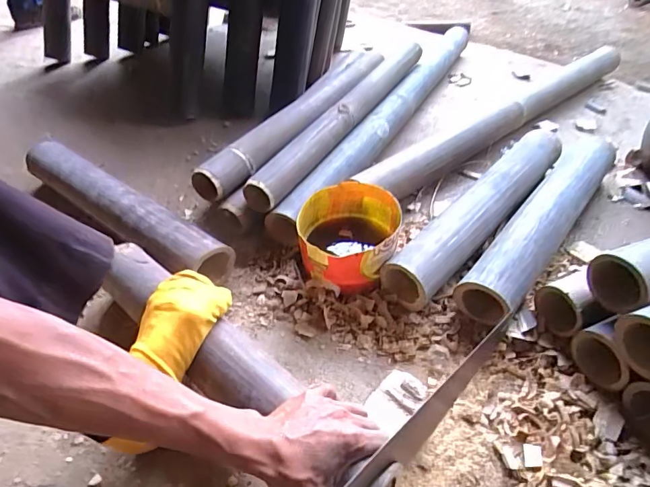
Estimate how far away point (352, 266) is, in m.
0.631
